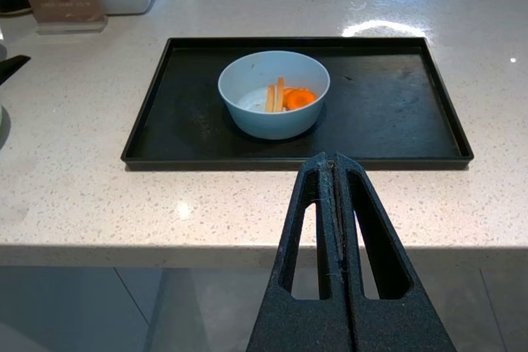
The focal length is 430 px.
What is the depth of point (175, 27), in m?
0.643
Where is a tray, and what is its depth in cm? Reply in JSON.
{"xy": [387, 123], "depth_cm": 48.7}
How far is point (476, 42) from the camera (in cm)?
62.5
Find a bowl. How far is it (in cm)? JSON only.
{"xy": [254, 71], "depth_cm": 50.3}
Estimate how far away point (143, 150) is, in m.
0.454
